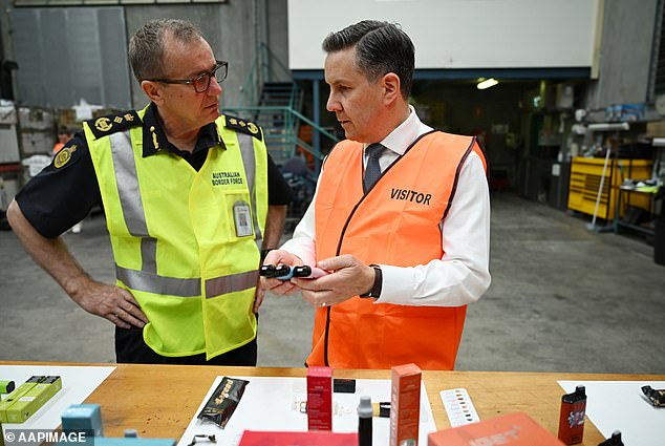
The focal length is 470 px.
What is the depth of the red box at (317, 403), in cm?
96.3
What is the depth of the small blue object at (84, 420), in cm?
73.6
